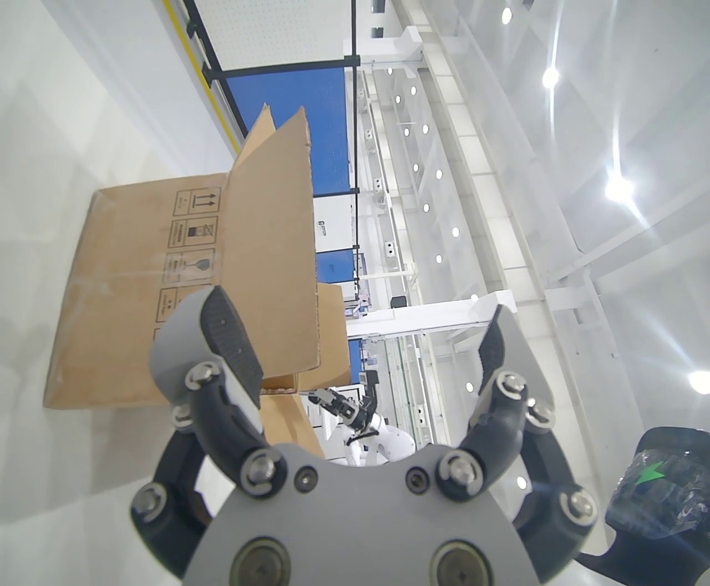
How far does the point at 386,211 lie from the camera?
23.761ft

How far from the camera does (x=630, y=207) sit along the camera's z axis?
3.209 meters

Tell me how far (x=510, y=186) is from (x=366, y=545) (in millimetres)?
5993

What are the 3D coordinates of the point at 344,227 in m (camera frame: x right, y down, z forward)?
(-0.234, -0.921, 3.712)

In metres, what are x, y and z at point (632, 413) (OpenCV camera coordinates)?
(3.955, 1.772, 3.548)

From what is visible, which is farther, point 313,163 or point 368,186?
point 368,186

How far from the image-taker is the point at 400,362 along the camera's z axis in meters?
7.044

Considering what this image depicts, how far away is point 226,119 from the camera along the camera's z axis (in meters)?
2.181

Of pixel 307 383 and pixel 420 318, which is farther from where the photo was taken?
pixel 420 318

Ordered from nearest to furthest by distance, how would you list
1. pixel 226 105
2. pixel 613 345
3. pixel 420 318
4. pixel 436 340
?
pixel 226 105, pixel 613 345, pixel 420 318, pixel 436 340

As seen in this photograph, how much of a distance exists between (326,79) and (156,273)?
7.993 ft

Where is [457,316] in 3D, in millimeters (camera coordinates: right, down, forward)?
(1929, 474, 5314)

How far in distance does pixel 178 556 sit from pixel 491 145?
6488 mm

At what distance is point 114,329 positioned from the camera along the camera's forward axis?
0.757ft

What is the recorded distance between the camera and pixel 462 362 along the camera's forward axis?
629.2 centimetres

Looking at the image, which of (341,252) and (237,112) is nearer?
(237,112)

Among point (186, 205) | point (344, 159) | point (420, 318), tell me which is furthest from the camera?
point (420, 318)

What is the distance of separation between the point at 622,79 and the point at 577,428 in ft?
16.772

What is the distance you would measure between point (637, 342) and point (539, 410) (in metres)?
5.100

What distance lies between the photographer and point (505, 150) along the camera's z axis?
15.953 ft

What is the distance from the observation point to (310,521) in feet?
0.170

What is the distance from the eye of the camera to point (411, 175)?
7344 mm

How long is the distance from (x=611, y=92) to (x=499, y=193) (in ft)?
7.256
